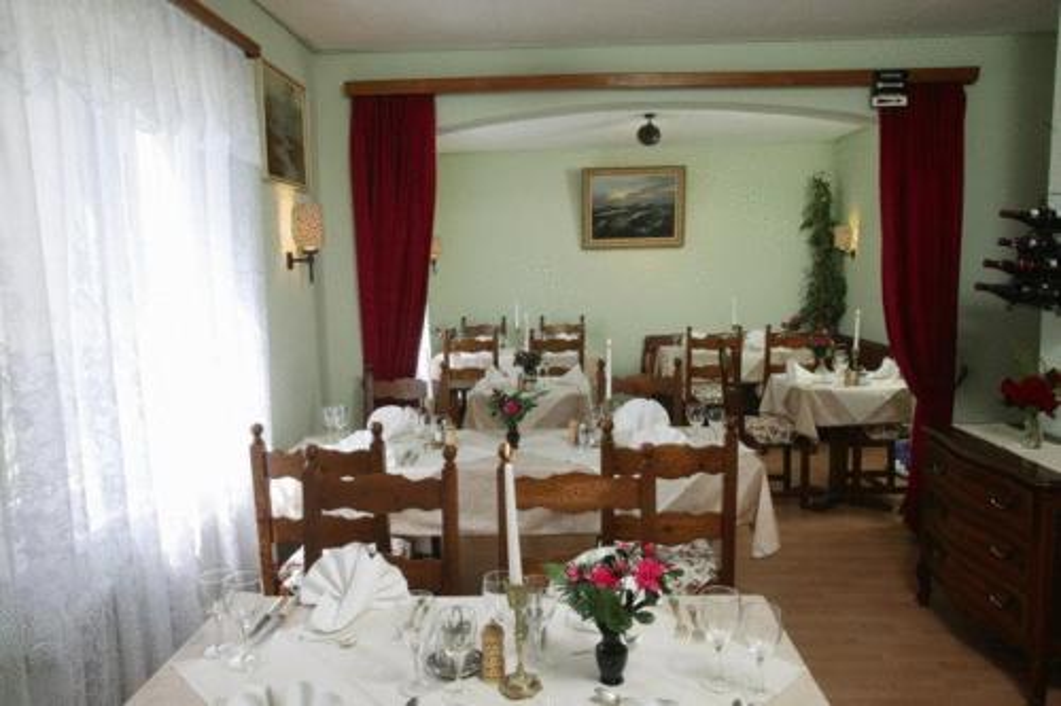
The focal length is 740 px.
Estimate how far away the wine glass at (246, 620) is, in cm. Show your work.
Endpoints: (242, 570), (246, 669)
Physical size ~ 21.6 cm
Size in pixels = sqrt((246 - 242)**2 + (669 - 570)**2) = 99 px
Distance from the camera = focal length * physical size / size in pixels = 740 * 21.6 / 99 = 161.5 cm
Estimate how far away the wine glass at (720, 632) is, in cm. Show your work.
Endpoints: (718, 585), (718, 691)
Physical size ~ 21.0 cm
Size in pixels = 691 - 585 = 106 px
Distance from the camera = focal length * physical size / size in pixels = 740 * 21.0 / 106 = 146.6 cm
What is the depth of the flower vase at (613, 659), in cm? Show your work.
Endpoints: (615, 632), (606, 685)
Physical size ~ 10.6 cm
Size in pixels = sqrt((615 - 606)**2 + (685 - 632)**2) = 54 px
Distance from the camera = focal length * physical size / size in pixels = 740 * 10.6 / 54 = 145.3 cm
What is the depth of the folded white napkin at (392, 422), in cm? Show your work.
Endpoints: (368, 427), (421, 415)
Physical size ~ 26.0 cm
Size in pixels = sqrt((421 - 368)**2 + (427 - 415)**2) = 54 px
Distance from the camera = focal length * physical size / size in pixels = 740 * 26.0 / 54 = 356.3 cm
